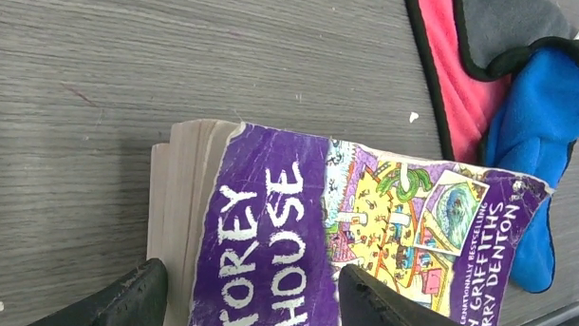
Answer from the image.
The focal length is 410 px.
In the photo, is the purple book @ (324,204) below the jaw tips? No.
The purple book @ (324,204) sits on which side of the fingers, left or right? Right.
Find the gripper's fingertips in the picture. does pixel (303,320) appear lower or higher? Lower.
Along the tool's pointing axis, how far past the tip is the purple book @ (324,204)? 2.3 cm.
